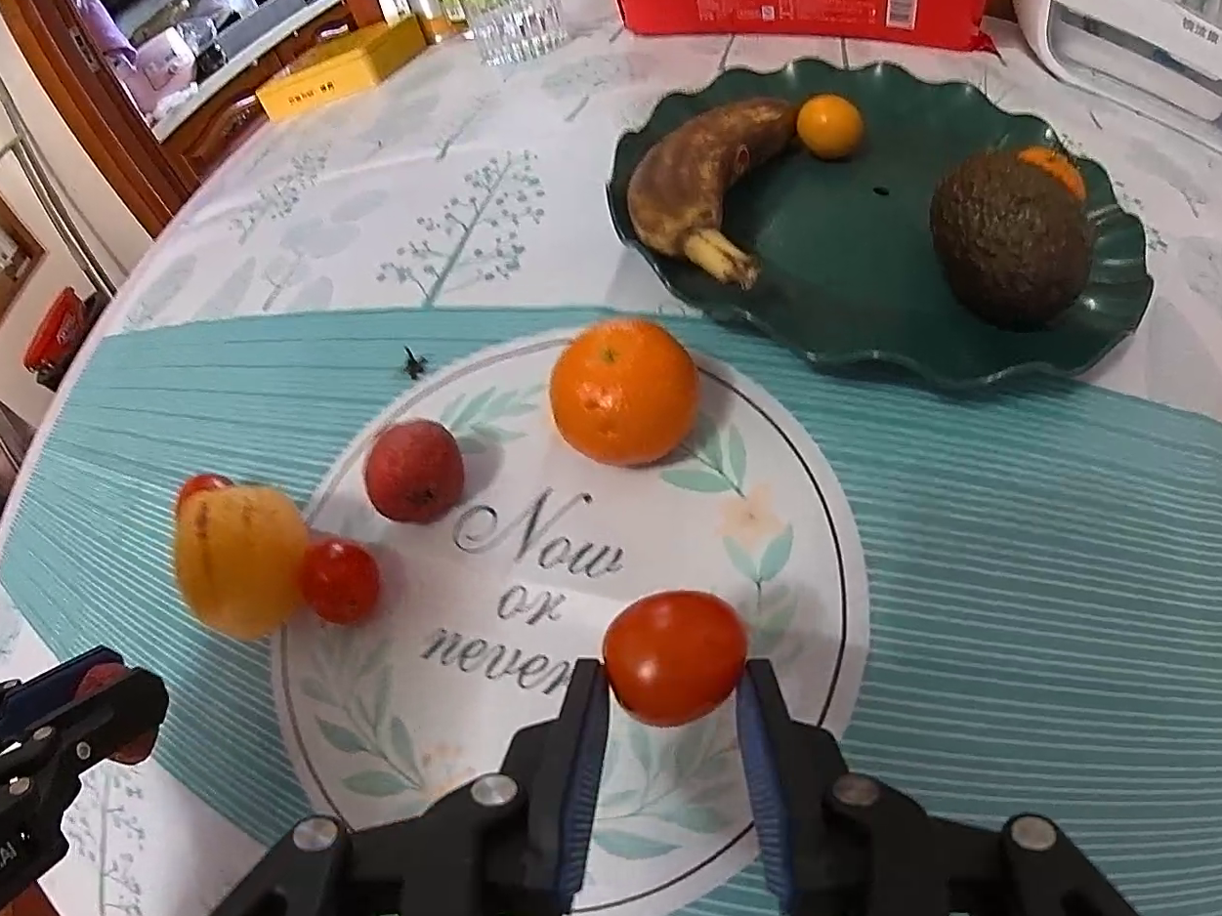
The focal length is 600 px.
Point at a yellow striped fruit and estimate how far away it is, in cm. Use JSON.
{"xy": [240, 561], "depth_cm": 14.6}
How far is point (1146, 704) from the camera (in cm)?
13.5
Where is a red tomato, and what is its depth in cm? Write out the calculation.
Location: (674, 654)
Edge pixels: (610, 686), (745, 625)
Span in pixels = sqrt((745 - 610)^2 + (686 - 625)^2) = 148 px
True span ≈ 2.9 cm
Distance = focal length * true span / span in pixels = 600 * 2.9 / 148 = 11.8 cm
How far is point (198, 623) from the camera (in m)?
0.188
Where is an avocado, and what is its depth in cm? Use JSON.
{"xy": [1012, 236], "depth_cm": 15.2}
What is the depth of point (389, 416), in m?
0.215
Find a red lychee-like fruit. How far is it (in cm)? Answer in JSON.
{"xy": [414, 469], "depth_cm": 17.1}
